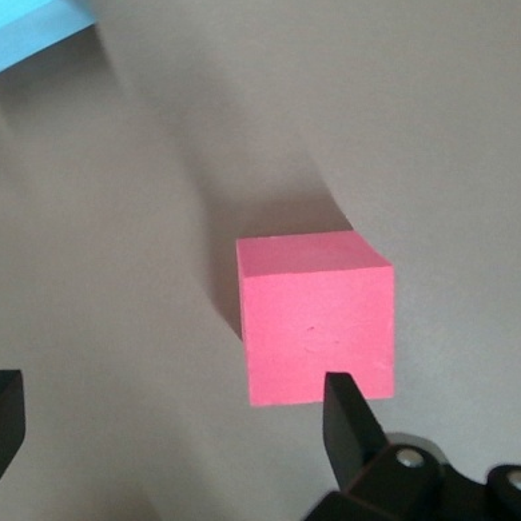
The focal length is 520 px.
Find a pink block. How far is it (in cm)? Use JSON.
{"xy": [315, 290], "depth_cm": 21.3}
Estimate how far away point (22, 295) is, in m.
0.280
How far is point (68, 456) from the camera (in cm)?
29.9
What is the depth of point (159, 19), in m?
0.249
